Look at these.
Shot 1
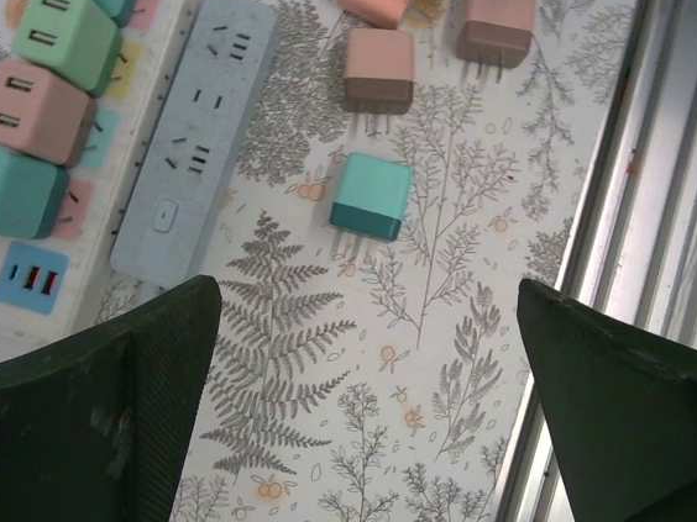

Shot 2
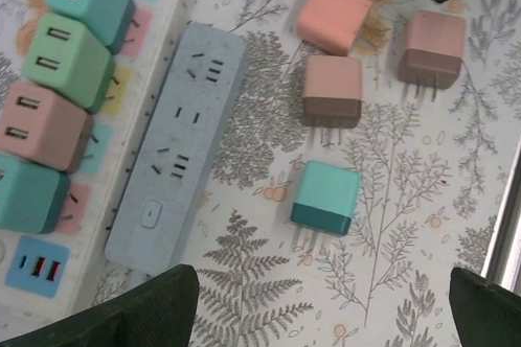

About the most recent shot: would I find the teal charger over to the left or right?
left
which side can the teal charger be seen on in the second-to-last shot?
left
